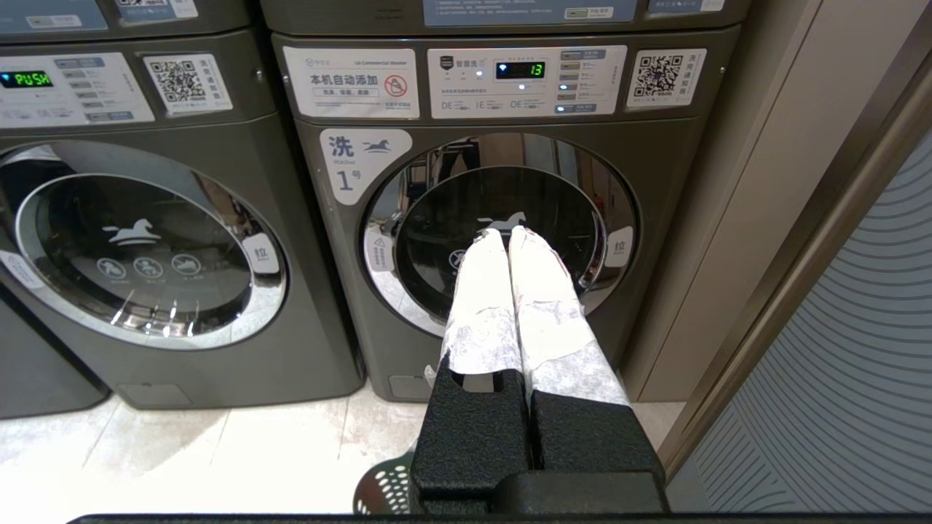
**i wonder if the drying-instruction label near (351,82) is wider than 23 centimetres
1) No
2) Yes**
1

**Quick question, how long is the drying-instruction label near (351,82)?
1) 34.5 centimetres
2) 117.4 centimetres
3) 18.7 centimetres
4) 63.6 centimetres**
3

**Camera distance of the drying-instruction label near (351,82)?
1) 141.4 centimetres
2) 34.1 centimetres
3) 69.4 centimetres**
3

